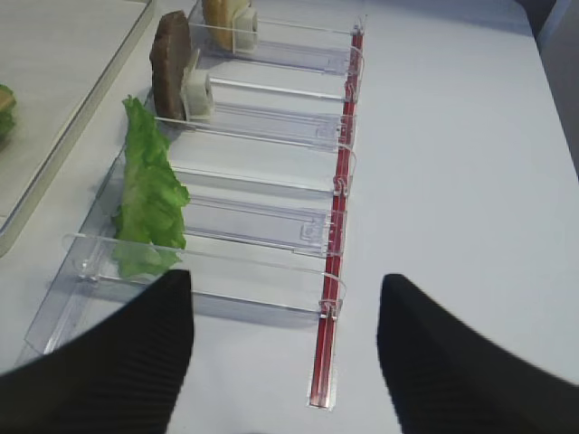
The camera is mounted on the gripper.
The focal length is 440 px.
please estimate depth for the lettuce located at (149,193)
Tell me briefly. Relative to the camera, the lettuce located at (149,193) sits at a depth of 26.6 cm.
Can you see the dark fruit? no
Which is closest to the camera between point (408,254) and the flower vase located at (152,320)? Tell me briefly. I don't see a flower vase.
